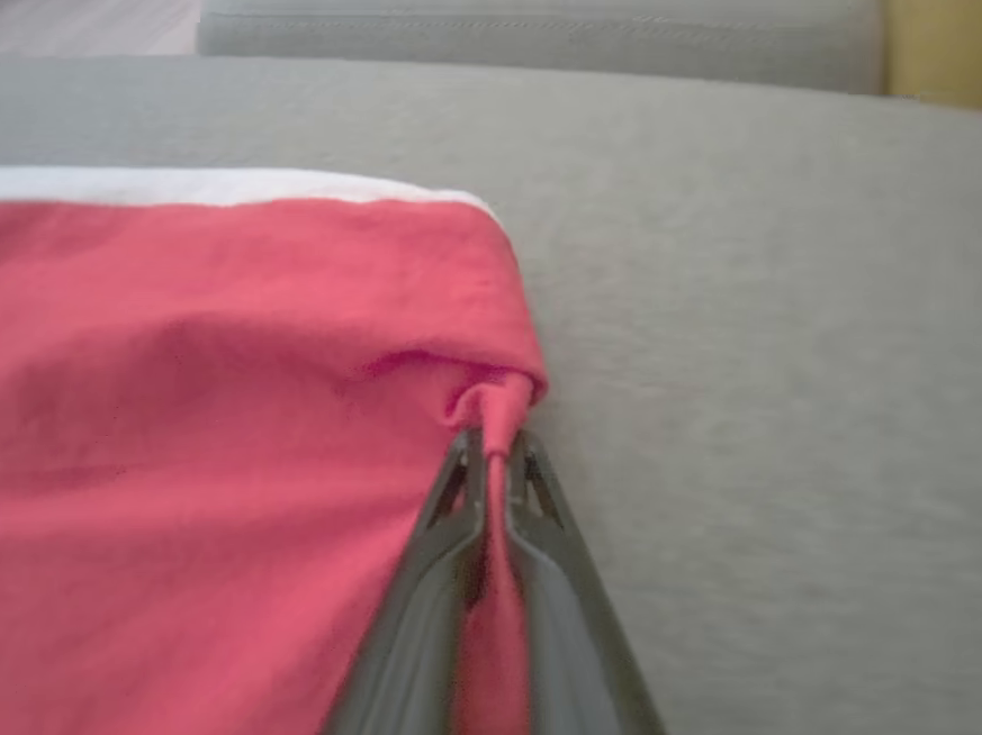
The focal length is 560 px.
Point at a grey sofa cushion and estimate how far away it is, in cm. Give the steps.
Pixel: (760, 16)
Endpoints: (201, 21), (879, 21)
Span in the image = 879 - 201 = 678 px
Physical span ≈ 46.4 cm
Distance from the camera = focal length * physical span / span in the image = 560 * 46.4 / 678 = 38.3 cm
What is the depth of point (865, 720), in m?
0.11
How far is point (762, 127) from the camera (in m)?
0.23
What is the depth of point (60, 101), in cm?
25.8
